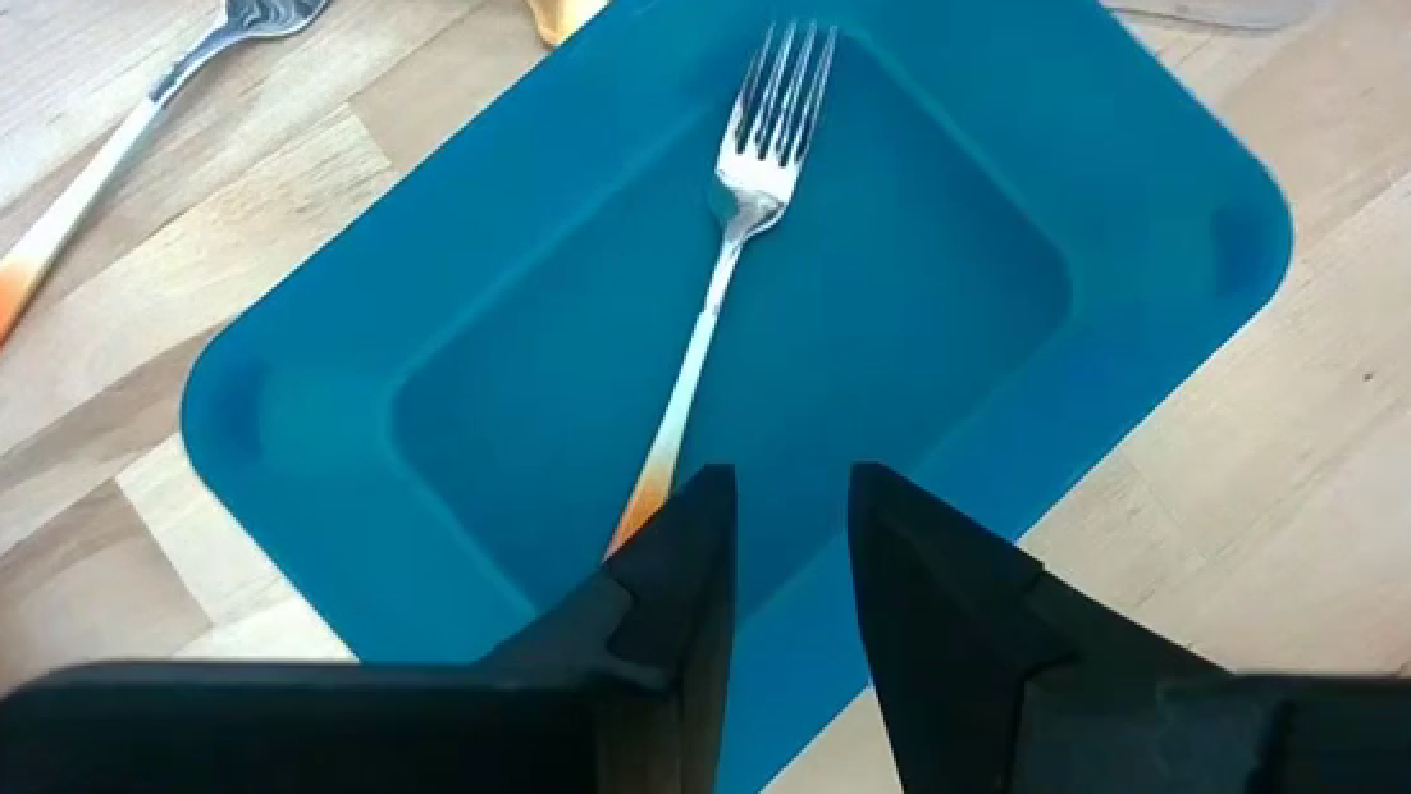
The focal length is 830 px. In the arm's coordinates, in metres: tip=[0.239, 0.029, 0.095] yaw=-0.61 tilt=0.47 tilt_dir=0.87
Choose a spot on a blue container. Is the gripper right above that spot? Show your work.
Blue container: at (1115, 267)
Spot straight below the gripper: (733, 475)
Gap right in the picture: about 0.094 m
Gap up in the picture: about 0.051 m
Picture right, in the arm's axes = (cos(yaw), sin(yaw)) = (cos(-0.61), sin(-0.61)) = (0.820, -0.573)
Picture up, in the arm's axes = (-sin(yaw), cos(yaw)) = (0.573, 0.820)
Move = gap right * picture right + gap up * picture up = 0.094 * (0.820, -0.573) + 0.051 * (0.573, 0.820) = (0.106, -0.012) m
Target = tip + move = (0.239, 0.029) + (0.106, -0.012) = (0.345, 0.017) m
Distance to move = sqrt(0.106^2 + (-0.012)^2) = 0.107 m
Lined up (within 0.02 m)? 0.107 >= 0.02, so no
